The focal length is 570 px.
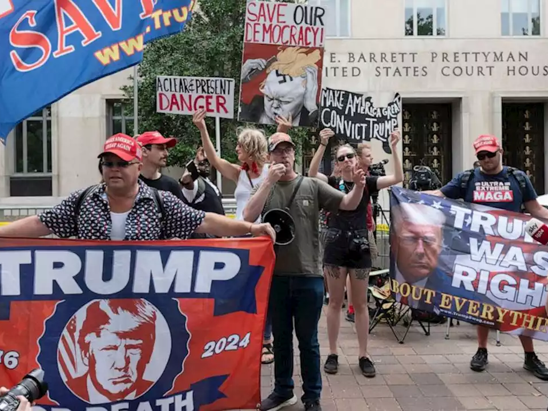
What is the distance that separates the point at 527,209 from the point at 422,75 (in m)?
16.2

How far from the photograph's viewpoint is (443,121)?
72.9ft

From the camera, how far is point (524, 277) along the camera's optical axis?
513cm

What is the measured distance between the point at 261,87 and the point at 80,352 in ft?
11.5

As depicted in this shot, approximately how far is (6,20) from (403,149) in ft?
63.7

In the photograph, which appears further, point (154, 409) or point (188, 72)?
point (188, 72)

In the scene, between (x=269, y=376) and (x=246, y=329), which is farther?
(x=269, y=376)

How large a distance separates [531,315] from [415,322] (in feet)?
6.38

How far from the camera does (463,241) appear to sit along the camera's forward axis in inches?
209

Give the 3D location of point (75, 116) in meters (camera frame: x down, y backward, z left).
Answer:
(-3.25, -20.92, 7.28)

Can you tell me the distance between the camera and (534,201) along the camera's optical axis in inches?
206

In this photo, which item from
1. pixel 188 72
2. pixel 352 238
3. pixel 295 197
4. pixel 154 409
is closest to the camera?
pixel 154 409

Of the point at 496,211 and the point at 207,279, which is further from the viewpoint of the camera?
the point at 496,211

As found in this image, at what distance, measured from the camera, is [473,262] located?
5242mm

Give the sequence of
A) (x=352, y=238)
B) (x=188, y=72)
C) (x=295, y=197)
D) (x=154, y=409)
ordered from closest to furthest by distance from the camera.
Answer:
(x=154, y=409)
(x=295, y=197)
(x=352, y=238)
(x=188, y=72)

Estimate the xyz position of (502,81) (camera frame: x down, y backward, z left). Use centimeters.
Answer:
(-443, -2048, -818)

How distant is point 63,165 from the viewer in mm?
21109

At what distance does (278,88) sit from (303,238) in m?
2.32

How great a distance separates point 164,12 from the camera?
16.7 feet

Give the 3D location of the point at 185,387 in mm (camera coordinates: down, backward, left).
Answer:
(1037, -3249, 501)

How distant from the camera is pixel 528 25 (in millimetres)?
20607

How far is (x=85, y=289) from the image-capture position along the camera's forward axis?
10.4 ft

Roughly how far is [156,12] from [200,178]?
155cm
